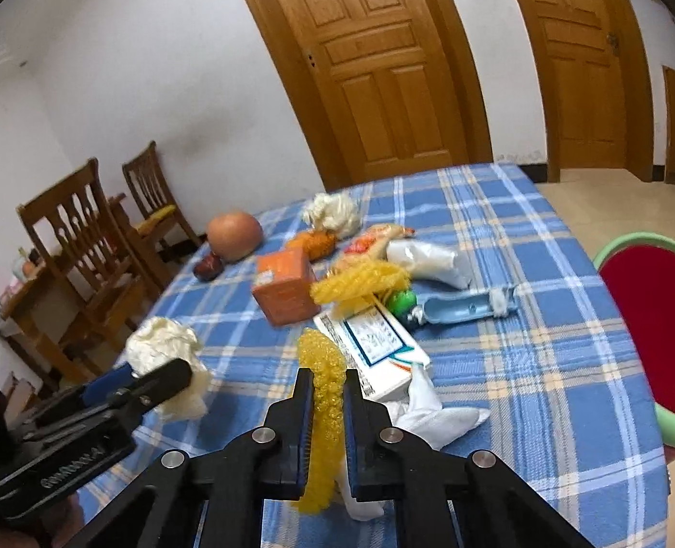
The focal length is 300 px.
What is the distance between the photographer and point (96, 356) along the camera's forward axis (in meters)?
0.922

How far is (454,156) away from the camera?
1616 millimetres

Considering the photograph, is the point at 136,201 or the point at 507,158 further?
the point at 136,201

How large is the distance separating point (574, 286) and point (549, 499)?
0.161m

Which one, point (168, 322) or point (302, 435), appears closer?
point (302, 435)

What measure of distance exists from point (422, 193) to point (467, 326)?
0.761 ft

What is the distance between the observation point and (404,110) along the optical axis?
1.514 meters

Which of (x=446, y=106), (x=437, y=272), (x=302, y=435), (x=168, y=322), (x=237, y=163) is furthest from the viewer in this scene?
(x=237, y=163)

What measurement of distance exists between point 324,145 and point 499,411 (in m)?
1.701

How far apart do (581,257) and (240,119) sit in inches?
67.38

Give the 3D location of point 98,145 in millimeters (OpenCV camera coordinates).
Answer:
(-1803, -1047, 1575)

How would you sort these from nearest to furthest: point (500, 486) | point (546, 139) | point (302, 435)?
point (500, 486) → point (302, 435) → point (546, 139)

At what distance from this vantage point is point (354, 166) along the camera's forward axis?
180.6 centimetres

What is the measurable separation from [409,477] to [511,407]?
0.119 meters

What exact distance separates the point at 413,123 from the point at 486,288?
5.404 feet

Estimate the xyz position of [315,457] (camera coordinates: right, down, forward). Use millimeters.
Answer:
(-9, 74, 104)

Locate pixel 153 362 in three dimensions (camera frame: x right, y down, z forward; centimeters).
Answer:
(-10.6, 4.9, 14.2)

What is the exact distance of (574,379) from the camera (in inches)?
5.13

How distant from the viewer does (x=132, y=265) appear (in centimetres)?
99.7

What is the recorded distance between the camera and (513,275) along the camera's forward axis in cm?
21.5

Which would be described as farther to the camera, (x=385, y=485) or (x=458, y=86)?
(x=458, y=86)

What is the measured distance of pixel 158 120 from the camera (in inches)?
57.70

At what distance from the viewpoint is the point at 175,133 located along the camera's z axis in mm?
1530
